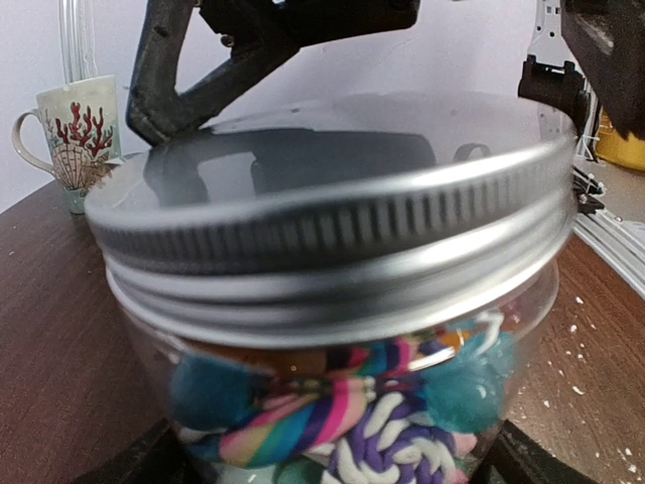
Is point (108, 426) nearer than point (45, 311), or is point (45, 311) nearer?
point (108, 426)

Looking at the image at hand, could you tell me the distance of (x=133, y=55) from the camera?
1.596ft

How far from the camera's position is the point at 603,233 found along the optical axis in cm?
26.1

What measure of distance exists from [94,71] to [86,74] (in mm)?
18

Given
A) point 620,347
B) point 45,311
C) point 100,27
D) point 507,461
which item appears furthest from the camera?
point 100,27

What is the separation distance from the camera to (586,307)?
0.17 meters

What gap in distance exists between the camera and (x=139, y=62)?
65mm

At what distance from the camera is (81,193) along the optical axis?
0.29 m

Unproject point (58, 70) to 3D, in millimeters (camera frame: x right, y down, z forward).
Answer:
(-516, -345, 435)

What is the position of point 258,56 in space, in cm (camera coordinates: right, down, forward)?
(-2.5, -6.8, 10.4)

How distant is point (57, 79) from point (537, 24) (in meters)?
0.77

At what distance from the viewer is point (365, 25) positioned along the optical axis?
103mm

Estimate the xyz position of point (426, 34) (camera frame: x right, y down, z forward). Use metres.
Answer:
(0.160, -0.363, 0.472)

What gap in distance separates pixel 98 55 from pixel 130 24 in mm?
96

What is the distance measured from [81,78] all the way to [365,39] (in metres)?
0.55

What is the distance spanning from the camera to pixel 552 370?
13.5 cm

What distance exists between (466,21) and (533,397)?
0.58 m

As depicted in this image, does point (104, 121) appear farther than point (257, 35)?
Yes

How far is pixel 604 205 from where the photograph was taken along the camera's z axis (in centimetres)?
32.8

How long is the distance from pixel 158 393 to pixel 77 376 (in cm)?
5.0

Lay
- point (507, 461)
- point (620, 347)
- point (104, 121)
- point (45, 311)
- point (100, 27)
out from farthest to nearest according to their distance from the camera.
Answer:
point (100, 27) > point (104, 121) > point (45, 311) > point (620, 347) > point (507, 461)

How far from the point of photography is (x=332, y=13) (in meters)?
0.10

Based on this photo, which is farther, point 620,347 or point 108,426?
point 620,347
